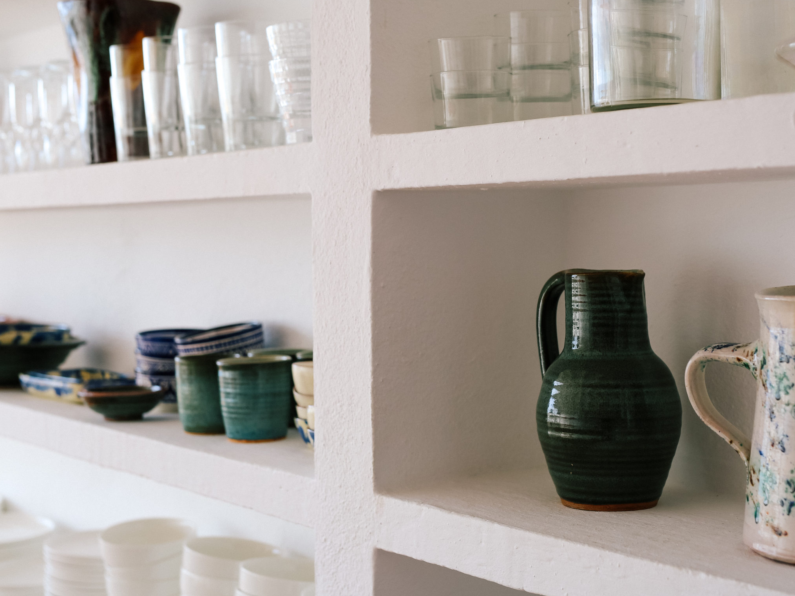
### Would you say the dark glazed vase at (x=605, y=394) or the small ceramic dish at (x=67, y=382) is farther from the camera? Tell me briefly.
The more distant is the small ceramic dish.

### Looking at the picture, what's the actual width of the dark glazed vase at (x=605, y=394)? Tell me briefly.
roughly 0.12 m

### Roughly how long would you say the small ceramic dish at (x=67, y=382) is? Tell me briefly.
Probably 0.14 m.

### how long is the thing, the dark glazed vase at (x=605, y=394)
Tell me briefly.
Approximately 0.21 m.

